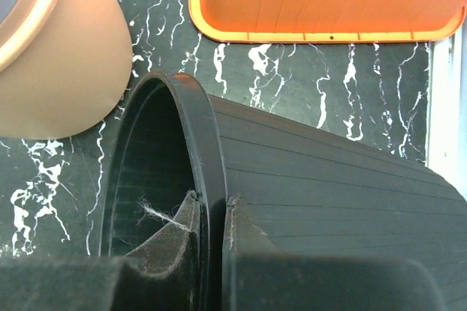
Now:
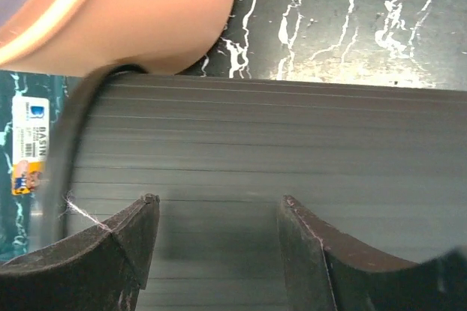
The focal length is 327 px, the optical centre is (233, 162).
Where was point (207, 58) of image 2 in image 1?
[104, 122]
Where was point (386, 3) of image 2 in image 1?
[250, 89]
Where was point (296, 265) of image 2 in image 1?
on the gripper
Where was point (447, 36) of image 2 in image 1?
[293, 115]
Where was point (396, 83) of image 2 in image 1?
hidden
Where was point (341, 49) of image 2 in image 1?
hidden
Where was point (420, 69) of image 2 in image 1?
hidden
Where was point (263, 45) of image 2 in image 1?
hidden
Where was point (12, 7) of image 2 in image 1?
out of view
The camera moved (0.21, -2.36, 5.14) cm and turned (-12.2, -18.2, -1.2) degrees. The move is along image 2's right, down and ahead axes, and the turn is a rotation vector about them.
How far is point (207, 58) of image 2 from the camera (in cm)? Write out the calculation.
In image 1: (104, 122)
Lens distortion: small
With the camera's turn undone = (104, 122) rotated by (12.2, 18.2, 1.2) degrees = (212, 52)
Parallax in y = 52 − 58 = -6 px, too small to triangulate
Depth ≈ 37.8 cm
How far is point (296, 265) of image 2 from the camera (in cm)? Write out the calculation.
In image 1: it moves with the camera, so can't triangulate
Depth ≈ 11.3 cm
